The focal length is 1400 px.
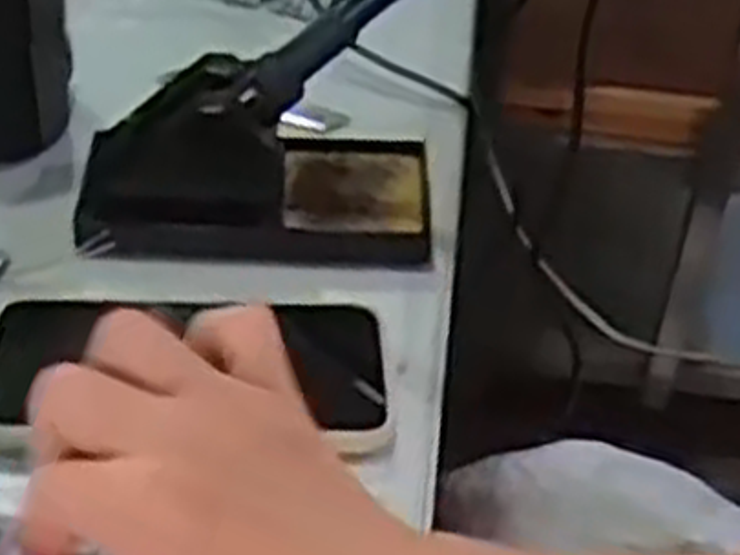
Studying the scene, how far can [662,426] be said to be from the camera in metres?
1.654

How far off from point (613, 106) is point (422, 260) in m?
0.765

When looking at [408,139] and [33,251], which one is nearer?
[33,251]

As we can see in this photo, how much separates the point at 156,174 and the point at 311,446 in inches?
11.04

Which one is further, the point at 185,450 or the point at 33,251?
the point at 33,251

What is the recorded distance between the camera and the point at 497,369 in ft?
5.295

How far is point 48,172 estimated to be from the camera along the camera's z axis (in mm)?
680

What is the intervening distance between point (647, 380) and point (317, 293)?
107.9 centimetres

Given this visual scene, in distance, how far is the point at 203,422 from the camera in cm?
35.8

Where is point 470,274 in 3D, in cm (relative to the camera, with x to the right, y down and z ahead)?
(10.8, -0.2, 151.9)

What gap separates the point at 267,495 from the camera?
346 millimetres

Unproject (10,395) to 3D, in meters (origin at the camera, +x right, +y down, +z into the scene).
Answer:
(-0.144, 0.047, 0.550)

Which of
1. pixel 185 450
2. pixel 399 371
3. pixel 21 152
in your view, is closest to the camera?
pixel 185 450

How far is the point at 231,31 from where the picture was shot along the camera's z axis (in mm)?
794

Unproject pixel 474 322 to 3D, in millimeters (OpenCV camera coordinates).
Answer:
(116, 51, 1568)

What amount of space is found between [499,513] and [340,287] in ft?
1.389

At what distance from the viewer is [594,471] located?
102.9 centimetres

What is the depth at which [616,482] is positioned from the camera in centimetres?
102.4

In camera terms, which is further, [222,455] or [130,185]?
[130,185]

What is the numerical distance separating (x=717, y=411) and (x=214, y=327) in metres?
1.342

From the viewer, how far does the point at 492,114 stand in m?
1.568

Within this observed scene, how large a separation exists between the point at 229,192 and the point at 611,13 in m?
0.999

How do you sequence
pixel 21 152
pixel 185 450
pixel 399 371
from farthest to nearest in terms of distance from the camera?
1. pixel 21 152
2. pixel 399 371
3. pixel 185 450
